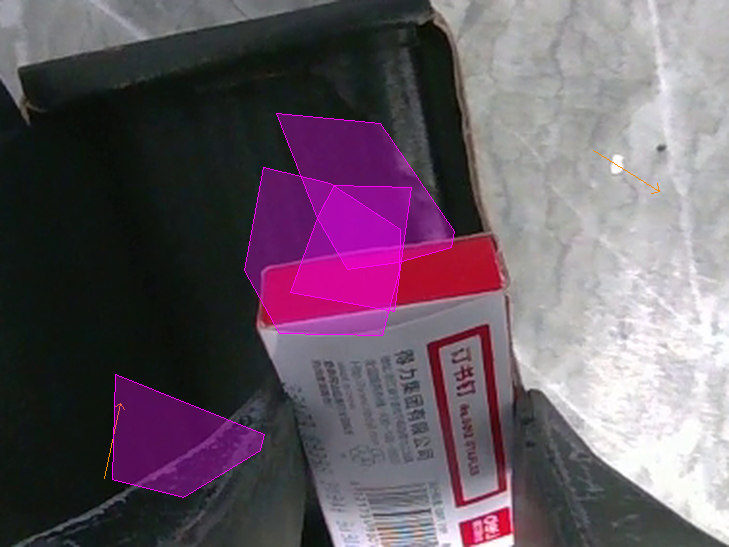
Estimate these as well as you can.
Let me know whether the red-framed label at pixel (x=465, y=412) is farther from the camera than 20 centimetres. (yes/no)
No

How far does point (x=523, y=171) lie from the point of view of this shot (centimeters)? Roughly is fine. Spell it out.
Nineteen centimetres

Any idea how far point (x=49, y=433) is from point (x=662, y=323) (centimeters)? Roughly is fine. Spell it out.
Fourteen centimetres

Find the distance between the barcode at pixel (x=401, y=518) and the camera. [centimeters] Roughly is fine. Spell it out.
Fifteen centimetres

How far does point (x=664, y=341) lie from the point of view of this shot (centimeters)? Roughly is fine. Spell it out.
Twenty centimetres

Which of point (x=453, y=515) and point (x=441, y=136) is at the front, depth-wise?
Point (x=453, y=515)

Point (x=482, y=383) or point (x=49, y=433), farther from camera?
Point (x=49, y=433)

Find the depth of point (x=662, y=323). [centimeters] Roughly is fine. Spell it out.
Twenty centimetres

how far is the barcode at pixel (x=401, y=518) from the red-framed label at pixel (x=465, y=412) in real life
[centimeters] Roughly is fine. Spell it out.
Three centimetres

